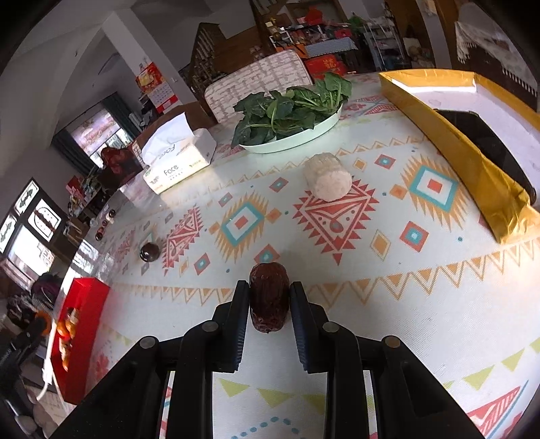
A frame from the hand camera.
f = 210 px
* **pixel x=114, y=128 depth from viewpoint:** 4472 millimetres
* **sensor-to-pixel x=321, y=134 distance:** 243 millimetres
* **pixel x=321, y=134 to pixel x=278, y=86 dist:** 586 millimetres
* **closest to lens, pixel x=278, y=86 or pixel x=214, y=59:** pixel x=278, y=86
